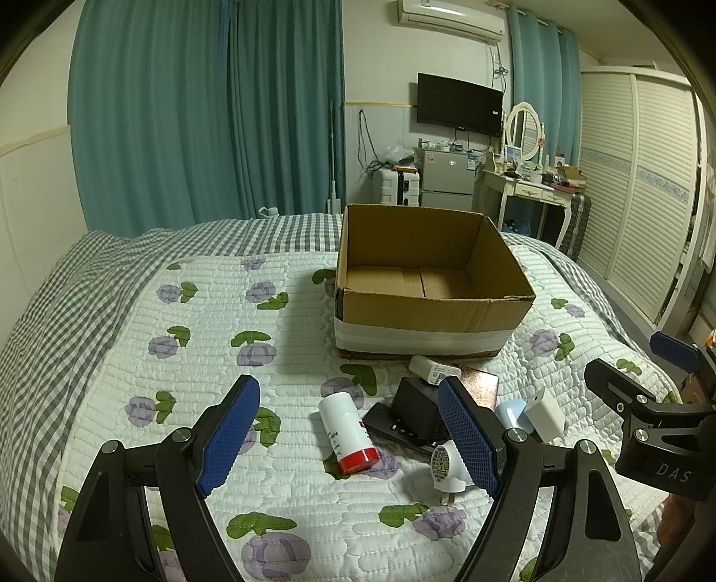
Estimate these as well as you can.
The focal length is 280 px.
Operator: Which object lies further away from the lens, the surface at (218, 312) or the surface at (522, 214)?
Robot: The surface at (522, 214)
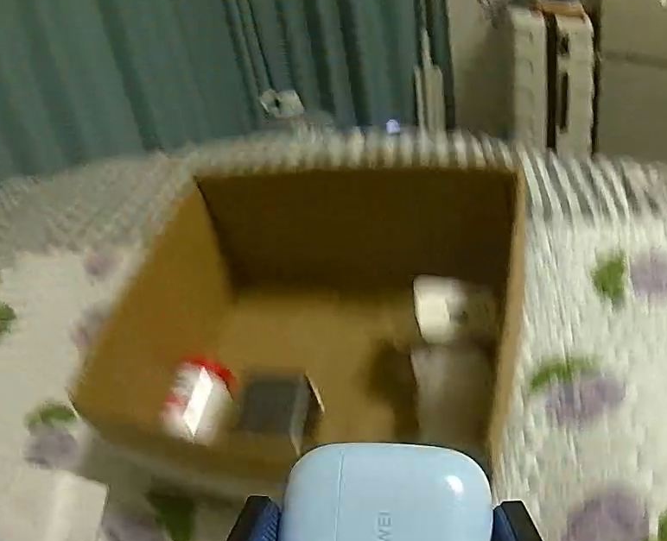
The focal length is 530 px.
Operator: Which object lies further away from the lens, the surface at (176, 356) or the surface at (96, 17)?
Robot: The surface at (96, 17)
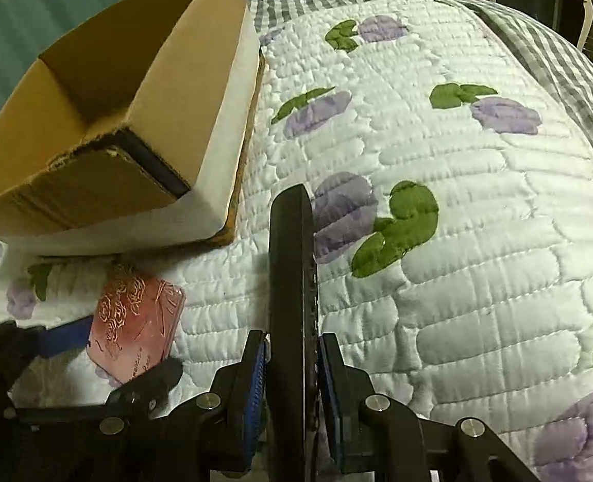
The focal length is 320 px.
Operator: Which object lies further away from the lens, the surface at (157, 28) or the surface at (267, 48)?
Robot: The surface at (267, 48)
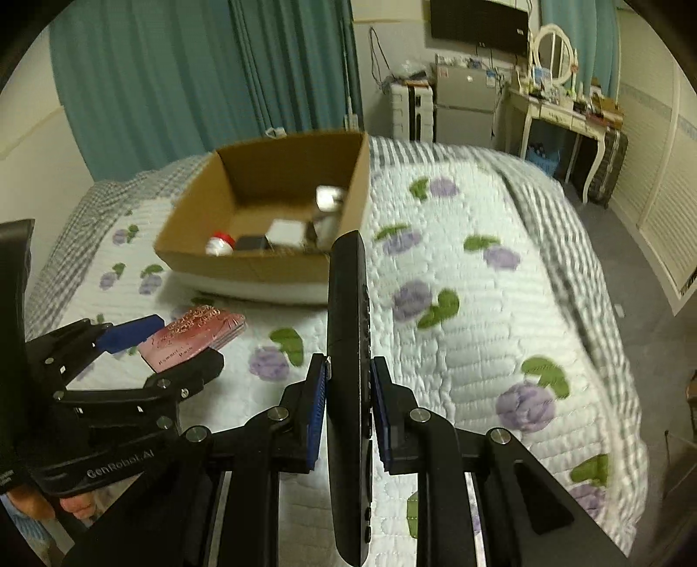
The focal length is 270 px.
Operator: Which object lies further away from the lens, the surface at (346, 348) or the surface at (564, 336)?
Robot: The surface at (564, 336)
